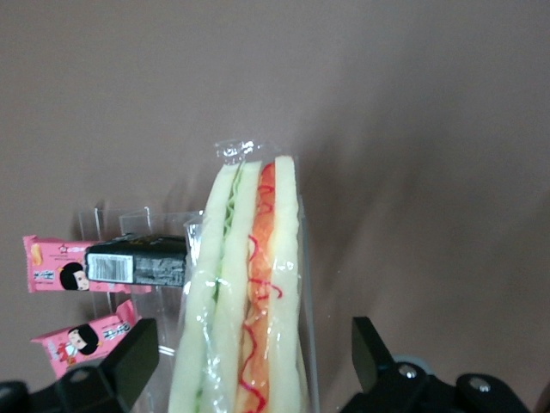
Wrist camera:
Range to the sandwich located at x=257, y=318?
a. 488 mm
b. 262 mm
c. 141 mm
c
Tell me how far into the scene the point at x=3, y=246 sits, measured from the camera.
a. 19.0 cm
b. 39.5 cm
b
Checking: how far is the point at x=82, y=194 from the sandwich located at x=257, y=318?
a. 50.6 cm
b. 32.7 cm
b
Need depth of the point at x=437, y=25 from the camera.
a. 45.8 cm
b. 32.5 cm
b
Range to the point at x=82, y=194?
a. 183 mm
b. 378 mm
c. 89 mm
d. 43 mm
b
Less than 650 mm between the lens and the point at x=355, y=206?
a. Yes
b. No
a
